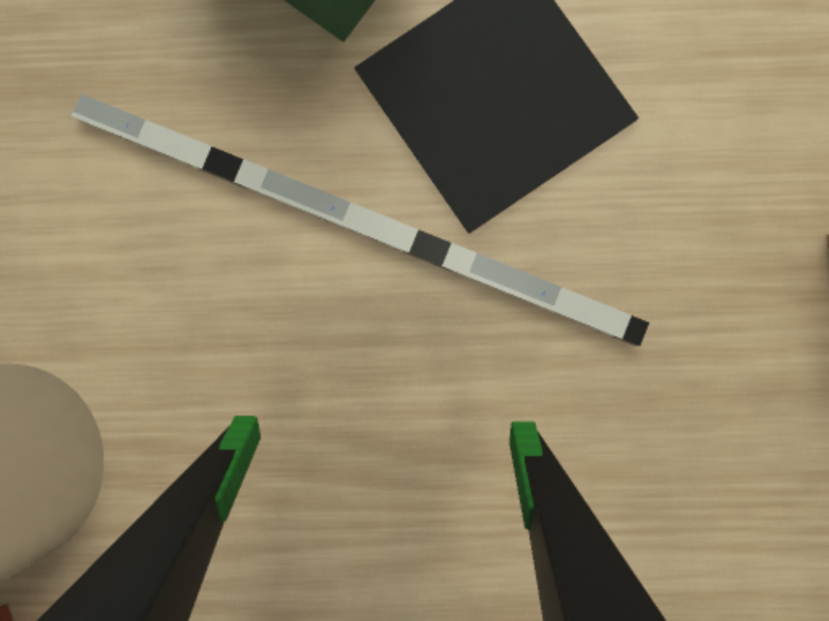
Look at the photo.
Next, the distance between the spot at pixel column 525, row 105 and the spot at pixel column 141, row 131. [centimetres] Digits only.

16

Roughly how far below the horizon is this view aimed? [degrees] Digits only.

87

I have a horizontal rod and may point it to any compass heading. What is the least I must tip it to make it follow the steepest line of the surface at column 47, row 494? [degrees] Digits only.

90

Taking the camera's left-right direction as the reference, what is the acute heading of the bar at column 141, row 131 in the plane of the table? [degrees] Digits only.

22

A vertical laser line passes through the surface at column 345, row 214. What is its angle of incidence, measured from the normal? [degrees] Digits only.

1

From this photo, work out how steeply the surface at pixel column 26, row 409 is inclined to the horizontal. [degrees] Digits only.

90

